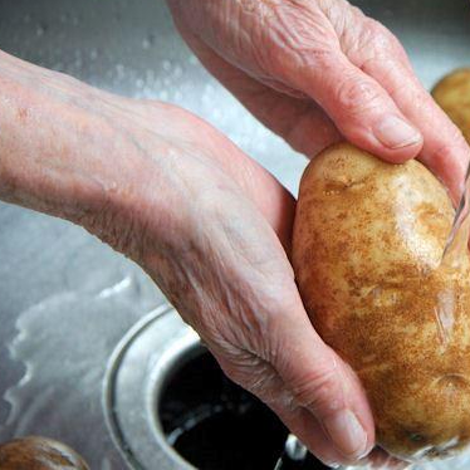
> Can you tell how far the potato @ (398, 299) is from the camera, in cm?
Roughly 53.0 cm from the viewpoint.
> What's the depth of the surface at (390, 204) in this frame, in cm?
The camera is 54.0 cm from the surface at (390, 204).
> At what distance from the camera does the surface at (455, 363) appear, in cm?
52.9 cm.
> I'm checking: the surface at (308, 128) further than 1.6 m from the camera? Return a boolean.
False
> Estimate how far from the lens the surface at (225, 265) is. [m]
Its depth is about 0.510 m.
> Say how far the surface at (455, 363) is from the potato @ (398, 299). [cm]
About 3.1 cm, straight-line.
